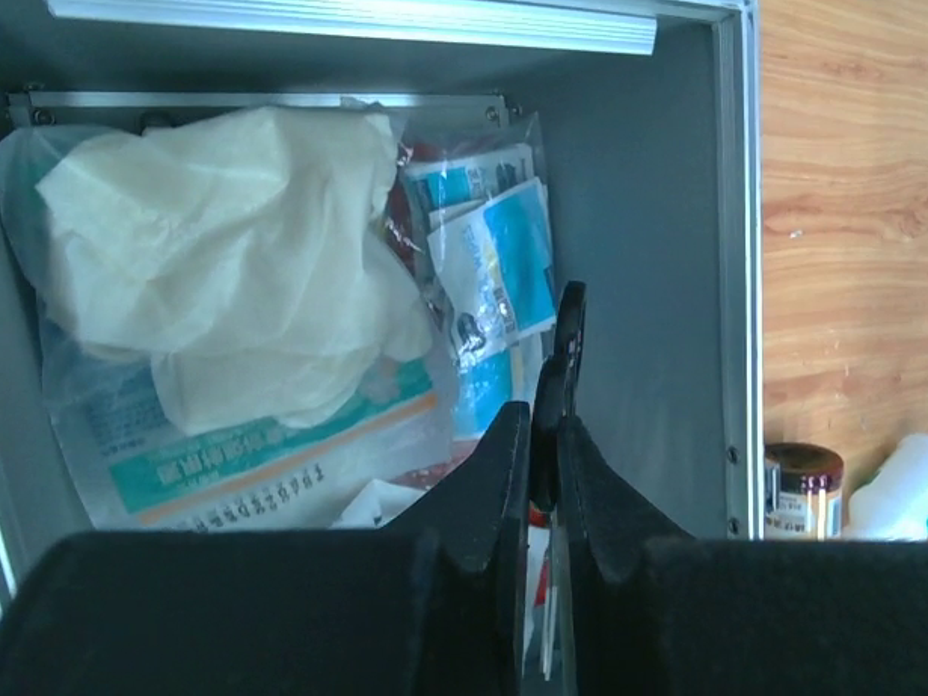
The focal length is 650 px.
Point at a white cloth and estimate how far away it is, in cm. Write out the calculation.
Position in the image: (225, 269)
Edge pixels: (205, 121), (255, 418)
Apparent span = √((255 − 205)² + (418 − 121)²) = 301 px
Actual span ≈ 6.9 cm
Depth = focal length × actual span ÷ apparent span = 650 × 6.9 ÷ 301 = 14.9 cm
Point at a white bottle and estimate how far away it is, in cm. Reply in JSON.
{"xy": [900, 506], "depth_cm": 37.7}
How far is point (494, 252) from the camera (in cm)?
20.8
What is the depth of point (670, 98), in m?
0.17
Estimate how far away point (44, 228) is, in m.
0.13
